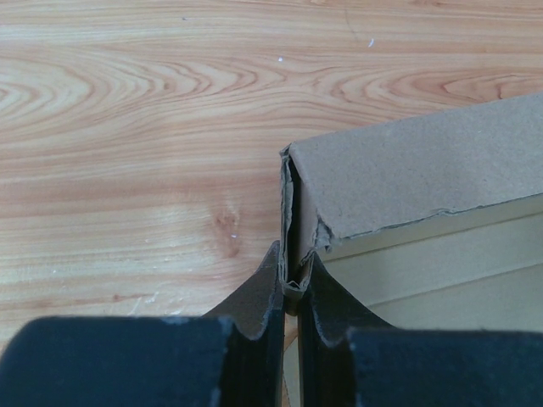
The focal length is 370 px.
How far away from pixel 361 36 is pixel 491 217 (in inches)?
5.74

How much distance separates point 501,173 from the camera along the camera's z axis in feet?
0.282

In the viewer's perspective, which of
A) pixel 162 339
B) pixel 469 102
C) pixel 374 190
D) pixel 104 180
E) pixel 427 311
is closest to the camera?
pixel 162 339

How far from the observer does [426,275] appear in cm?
19.9

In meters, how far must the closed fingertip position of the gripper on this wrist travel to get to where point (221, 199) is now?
0.079

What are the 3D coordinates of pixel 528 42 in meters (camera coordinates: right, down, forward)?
(0.185, -0.116, 0.251)

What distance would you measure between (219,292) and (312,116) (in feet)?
0.395

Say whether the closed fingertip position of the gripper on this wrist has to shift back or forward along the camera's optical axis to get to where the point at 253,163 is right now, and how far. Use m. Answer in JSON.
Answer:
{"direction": "forward", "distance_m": 0.072}

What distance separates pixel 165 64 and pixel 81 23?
6.1 cm

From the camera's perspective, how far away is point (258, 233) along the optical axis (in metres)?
0.211

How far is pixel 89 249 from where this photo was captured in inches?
8.10

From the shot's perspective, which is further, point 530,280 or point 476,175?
point 530,280

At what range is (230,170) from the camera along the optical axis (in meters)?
0.220

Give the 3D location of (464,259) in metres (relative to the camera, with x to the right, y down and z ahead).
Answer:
(0.110, 0.032, 0.201)

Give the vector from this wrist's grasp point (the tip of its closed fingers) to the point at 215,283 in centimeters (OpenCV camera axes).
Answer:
(-3.9, 2.5, 5.4)

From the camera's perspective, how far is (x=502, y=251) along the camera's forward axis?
203 mm

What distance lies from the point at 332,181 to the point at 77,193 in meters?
0.178

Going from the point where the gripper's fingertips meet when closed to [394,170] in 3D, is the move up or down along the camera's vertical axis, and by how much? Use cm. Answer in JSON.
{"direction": "up", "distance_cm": 2.7}

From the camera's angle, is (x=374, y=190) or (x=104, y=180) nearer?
(x=374, y=190)

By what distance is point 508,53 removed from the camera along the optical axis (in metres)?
0.248

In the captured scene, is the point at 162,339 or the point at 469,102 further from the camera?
the point at 469,102

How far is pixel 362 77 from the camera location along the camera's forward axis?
0.784 feet

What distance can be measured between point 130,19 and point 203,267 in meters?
0.168

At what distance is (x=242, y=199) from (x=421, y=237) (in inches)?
4.12

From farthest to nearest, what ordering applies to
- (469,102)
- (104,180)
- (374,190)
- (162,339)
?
(469,102)
(104,180)
(374,190)
(162,339)

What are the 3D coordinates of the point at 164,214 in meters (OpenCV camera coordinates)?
(-0.060, 0.006, 0.212)

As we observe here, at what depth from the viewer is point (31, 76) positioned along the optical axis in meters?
0.230
